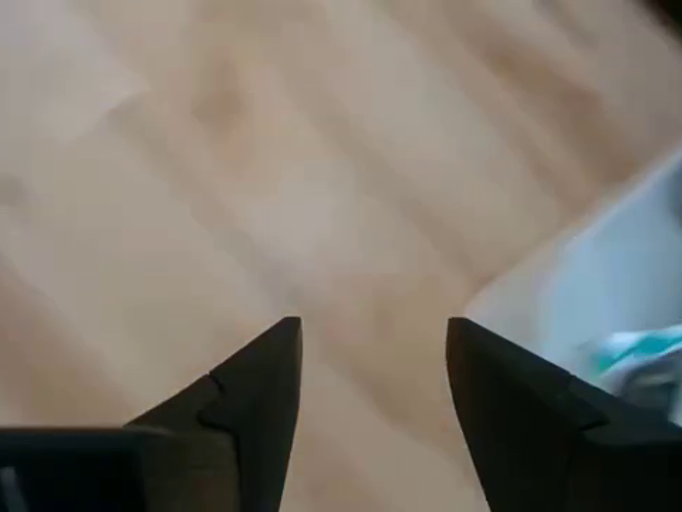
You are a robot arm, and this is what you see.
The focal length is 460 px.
Input: how far apart the point at (131, 404) and the point at (171, 187)
(Unit: inches) Reply in plain English.
Output: Close to 3.6 inches.
Input: How far apart are the point at (640, 160) and the point at (669, 398) in real space, point to point in inches? Reply in plain English.
Output: My estimate is 4.6 inches.
Input: What's the distance from my viewpoint to the point at (171, 187) in inches? Reply in plain English.
Output: It's 7.9 inches away.
Input: I want to know how far the point at (323, 120) is from the camera. (Unit: inches) Reply in plain English.
Output: It's roughly 8.5 inches from the lens.
Input: Check whether the distance from the camera to the point at (247, 54) is below 20 inches. Write 1 for yes and 0 for no.
Output: 1
Input: Camera distance of the point at (640, 160) in inches? Reply in plain English.
Output: 9.1 inches or so.
